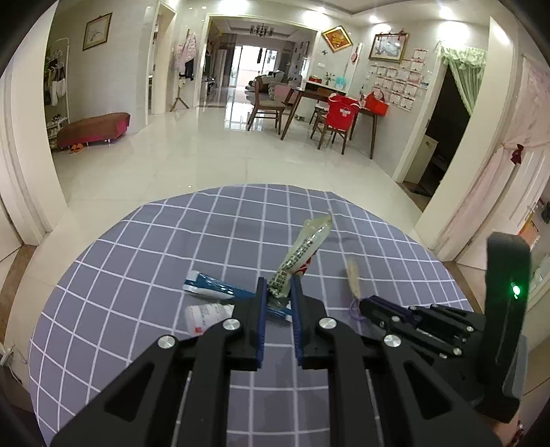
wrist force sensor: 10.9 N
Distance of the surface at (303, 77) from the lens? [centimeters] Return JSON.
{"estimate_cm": 335}
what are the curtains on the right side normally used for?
covering a doorway or window
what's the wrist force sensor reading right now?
the wrist force sensor reads 10.9 N.
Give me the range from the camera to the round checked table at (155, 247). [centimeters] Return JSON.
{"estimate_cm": 20}
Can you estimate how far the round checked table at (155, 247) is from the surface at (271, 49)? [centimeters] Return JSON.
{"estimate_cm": 521}
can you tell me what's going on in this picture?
a black gripper reaches over a round table with a dark checked cover and a few small items on it, in a bright room with chairs and framed pictures in the background.
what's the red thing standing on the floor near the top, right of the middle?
it's a red chair.
